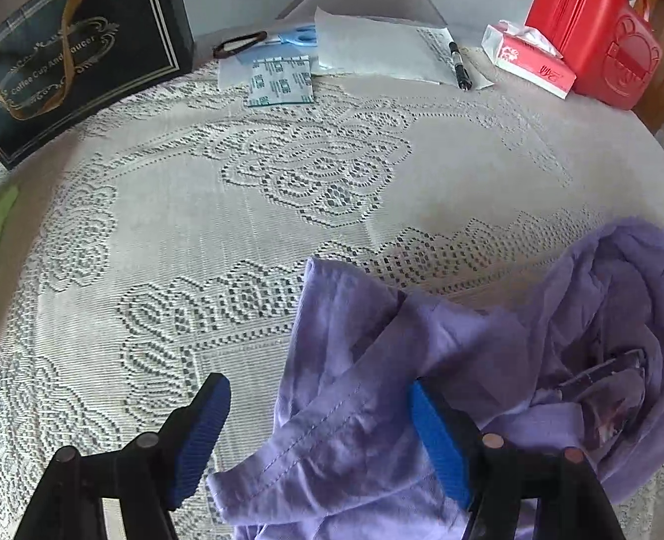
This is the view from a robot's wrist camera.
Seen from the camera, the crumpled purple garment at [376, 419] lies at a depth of 10.6 centimetres.
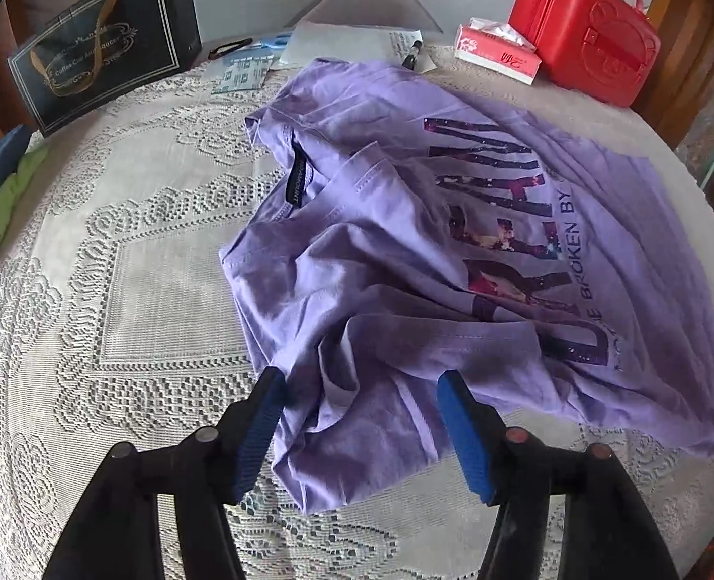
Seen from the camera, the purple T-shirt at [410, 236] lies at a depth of 15.5 centimetres.
